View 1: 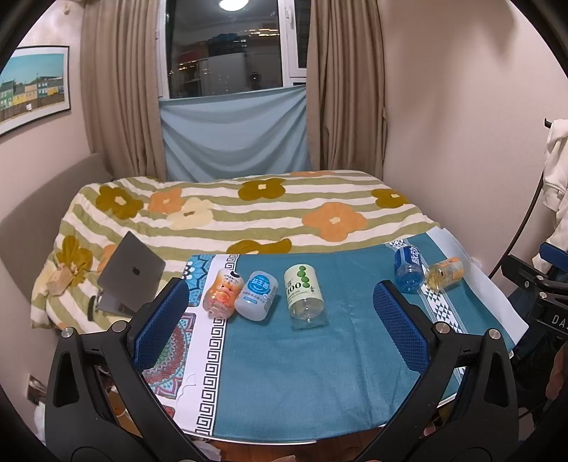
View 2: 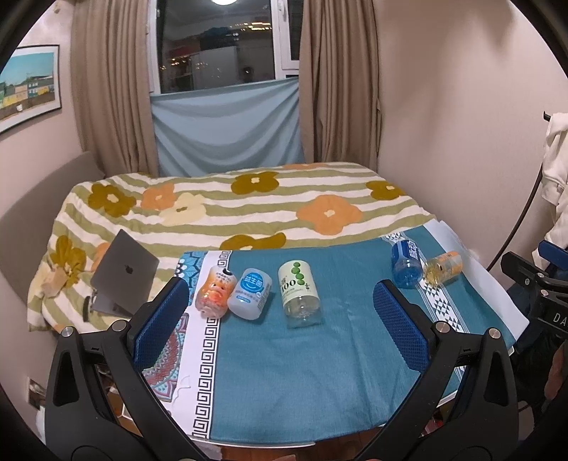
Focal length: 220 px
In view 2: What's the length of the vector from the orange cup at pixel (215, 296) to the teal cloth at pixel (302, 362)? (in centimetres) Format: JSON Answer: {"result_cm": 17.8}
